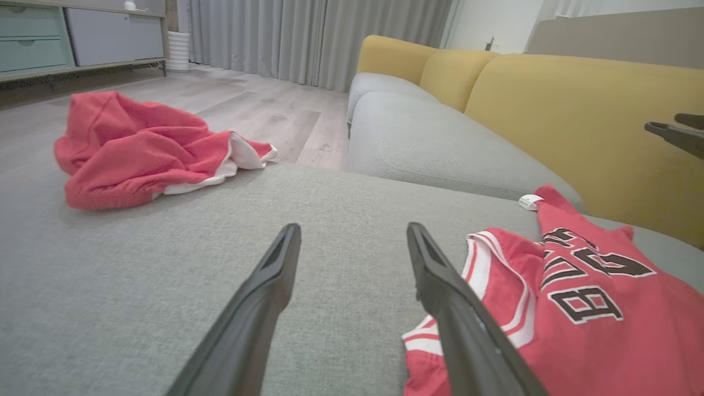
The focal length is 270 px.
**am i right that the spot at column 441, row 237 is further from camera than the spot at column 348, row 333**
Yes

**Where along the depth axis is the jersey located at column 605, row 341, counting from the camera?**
Approximately 174 mm

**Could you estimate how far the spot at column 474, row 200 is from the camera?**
Approximately 402 mm

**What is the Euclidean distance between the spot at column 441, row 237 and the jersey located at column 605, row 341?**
Approximately 145 mm

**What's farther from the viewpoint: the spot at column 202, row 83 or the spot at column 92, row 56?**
The spot at column 202, row 83

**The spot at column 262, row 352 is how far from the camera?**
Approximately 67 mm

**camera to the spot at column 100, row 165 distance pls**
Approximately 218 mm

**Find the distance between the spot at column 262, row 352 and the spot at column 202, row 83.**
Approximately 2925 mm

